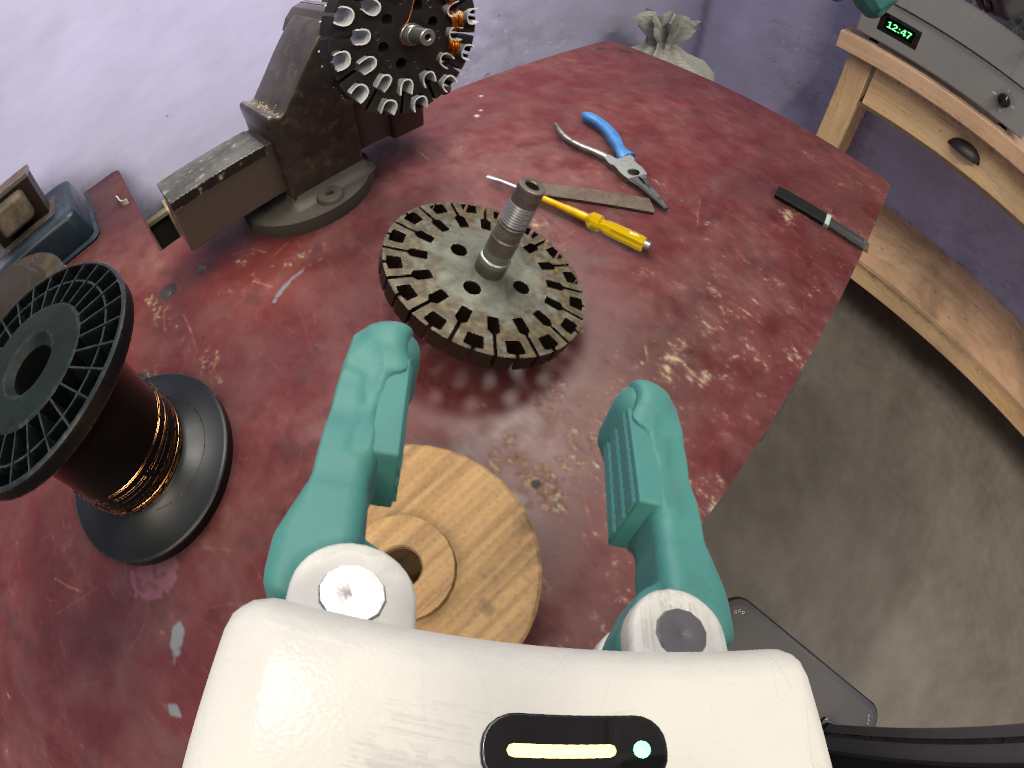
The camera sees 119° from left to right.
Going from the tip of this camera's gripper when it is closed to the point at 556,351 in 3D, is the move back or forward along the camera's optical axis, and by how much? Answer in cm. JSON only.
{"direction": "forward", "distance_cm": 21.6}

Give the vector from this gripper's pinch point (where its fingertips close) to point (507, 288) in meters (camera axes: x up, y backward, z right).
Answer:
(0.071, -0.229, -0.004)

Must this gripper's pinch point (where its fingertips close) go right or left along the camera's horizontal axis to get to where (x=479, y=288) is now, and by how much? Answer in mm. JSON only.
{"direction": "left", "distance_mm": 24}

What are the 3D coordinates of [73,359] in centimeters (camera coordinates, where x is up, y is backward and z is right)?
(1.3, -18.9, -23.4)

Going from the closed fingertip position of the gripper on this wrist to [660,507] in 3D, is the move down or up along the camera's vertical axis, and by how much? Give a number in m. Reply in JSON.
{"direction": "down", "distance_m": 0.023}

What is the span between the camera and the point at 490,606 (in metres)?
0.237

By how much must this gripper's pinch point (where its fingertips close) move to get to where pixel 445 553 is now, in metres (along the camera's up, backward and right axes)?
(-0.087, -0.123, -0.036)

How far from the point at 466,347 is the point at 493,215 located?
15.7 centimetres

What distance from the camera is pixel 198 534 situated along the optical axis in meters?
0.283

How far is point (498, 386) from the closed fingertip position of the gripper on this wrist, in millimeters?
231

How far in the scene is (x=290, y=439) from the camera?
32.7cm

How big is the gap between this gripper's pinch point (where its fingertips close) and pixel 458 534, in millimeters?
159

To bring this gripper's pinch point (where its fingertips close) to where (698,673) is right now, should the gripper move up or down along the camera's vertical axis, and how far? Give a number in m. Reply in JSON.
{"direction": "down", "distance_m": 0.032}

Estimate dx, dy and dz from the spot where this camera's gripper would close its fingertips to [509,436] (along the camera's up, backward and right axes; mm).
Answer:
(-34, -210, -2)

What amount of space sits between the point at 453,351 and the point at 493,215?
157 mm

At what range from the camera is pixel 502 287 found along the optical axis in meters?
0.351

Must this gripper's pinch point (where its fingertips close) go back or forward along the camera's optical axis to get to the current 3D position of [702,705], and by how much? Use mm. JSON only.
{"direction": "back", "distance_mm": 80}

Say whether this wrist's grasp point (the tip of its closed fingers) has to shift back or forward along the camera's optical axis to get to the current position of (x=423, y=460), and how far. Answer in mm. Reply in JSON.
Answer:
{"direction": "forward", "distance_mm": 156}

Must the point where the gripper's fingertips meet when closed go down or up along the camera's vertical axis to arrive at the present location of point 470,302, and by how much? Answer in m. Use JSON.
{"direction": "up", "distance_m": 0.057}

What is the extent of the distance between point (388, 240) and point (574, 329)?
0.495 ft
